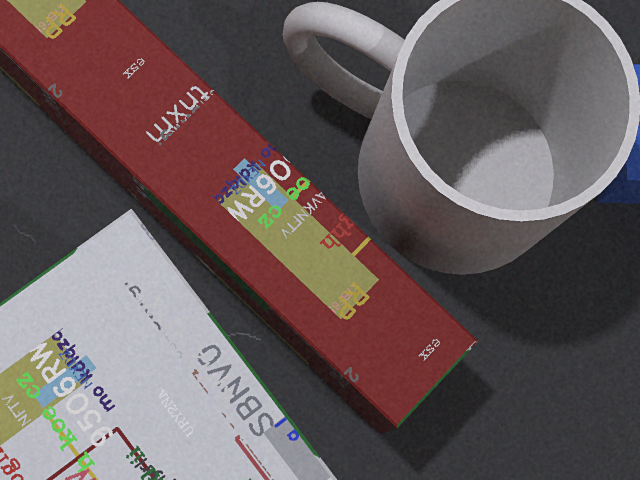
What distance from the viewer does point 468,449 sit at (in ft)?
1.493

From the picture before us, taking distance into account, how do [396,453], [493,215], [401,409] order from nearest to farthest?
[493,215], [401,409], [396,453]

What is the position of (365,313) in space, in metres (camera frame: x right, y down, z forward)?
(0.014, 0.022, 0.416)

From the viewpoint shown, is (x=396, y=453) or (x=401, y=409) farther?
(x=396, y=453)

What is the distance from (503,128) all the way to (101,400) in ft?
0.725

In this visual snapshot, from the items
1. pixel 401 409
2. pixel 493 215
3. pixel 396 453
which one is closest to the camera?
pixel 493 215

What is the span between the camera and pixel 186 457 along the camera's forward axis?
294mm

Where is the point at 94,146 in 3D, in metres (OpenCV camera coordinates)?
(-0.072, -0.030, 0.437)

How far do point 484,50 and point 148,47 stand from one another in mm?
107

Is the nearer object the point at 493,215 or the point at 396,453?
the point at 493,215

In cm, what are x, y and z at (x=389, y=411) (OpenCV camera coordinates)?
(2.1, 5.1, 41.1)

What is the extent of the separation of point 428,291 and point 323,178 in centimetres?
5.2

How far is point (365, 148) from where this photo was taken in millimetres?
447

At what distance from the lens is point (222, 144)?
0.422m

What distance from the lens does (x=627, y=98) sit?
0.386m

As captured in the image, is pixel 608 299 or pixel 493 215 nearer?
pixel 493 215

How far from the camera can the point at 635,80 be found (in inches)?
15.15

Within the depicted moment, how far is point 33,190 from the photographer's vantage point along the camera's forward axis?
0.460 m

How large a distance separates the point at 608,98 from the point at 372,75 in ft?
0.328

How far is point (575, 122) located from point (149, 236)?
184 millimetres

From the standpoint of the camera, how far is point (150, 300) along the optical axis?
0.299 meters

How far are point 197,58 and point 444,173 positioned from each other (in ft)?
0.307

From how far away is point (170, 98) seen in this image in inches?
16.68
